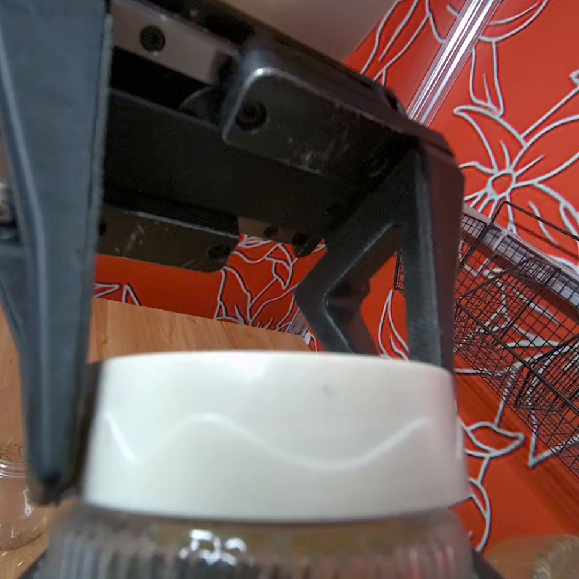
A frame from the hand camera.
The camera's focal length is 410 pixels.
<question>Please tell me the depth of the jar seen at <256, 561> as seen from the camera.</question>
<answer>About 0.056 m</answer>
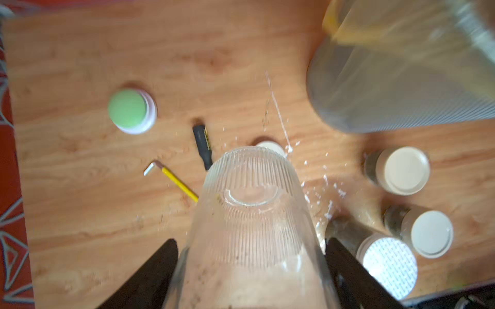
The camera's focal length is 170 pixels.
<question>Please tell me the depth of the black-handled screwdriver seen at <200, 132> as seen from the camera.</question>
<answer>About 0.348 m</answer>
